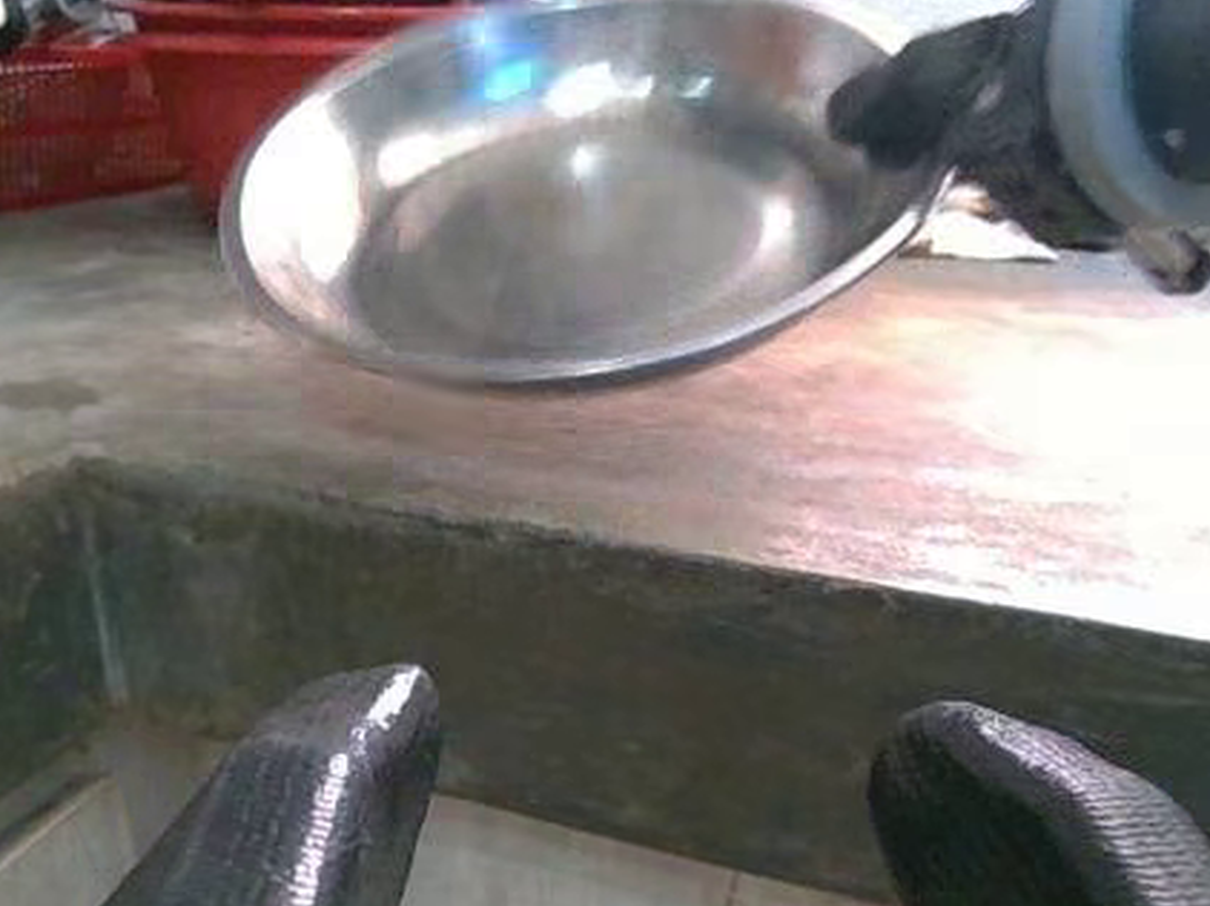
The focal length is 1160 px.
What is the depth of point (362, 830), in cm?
7.2
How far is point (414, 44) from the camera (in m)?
0.323
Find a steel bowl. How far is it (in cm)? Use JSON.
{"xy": [597, 184], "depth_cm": 32.3}
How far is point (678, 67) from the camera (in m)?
0.327
